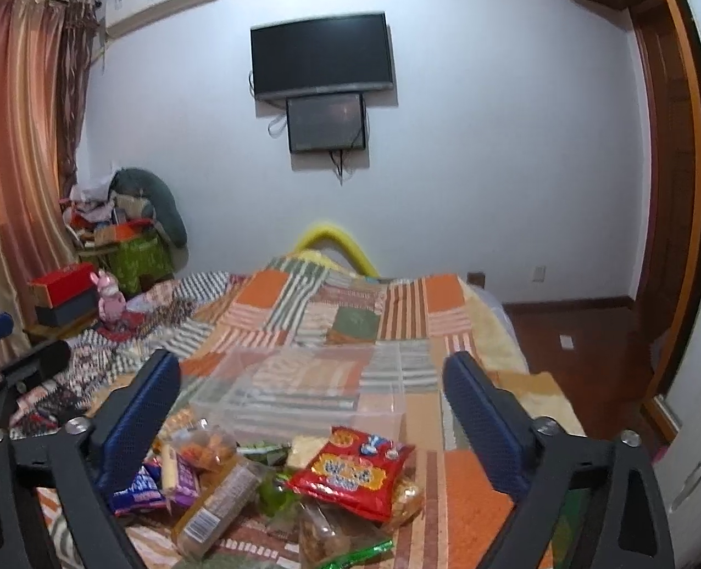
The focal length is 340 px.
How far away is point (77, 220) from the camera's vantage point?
1.483m

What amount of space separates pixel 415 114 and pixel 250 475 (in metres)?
1.721

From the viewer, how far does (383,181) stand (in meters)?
1.711

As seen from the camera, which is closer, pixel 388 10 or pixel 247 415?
pixel 247 415

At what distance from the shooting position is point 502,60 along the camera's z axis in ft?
4.610

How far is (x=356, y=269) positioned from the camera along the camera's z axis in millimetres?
1873

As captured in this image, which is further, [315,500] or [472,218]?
[472,218]

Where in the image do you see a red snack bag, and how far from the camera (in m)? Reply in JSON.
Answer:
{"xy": [350, 473], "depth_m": 0.269}

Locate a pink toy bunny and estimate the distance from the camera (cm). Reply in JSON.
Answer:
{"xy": [110, 298], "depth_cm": 104.7}

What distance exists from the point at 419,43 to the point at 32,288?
2.091 metres

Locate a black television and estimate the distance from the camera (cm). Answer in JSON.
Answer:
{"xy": [323, 54], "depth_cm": 142.2}

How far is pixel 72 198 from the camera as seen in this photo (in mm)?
1530

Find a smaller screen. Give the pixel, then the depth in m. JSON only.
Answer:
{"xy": [326, 122], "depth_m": 1.550}

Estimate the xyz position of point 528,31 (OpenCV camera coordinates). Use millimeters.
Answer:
(1066, -1374, 1312)

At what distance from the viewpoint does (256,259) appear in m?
1.912

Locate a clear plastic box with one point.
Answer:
[313,395]

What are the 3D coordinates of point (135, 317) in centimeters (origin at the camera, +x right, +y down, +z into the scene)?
(-78.3, 13.3, 107.0)

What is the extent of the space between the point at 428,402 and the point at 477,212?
1.501 meters

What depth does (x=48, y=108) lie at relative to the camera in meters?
1.252

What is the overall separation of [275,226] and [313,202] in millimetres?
254

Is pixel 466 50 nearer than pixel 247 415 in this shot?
No

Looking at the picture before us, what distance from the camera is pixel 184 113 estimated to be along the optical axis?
1.626 meters

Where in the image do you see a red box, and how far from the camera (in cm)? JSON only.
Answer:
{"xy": [64, 286], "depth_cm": 91.6}
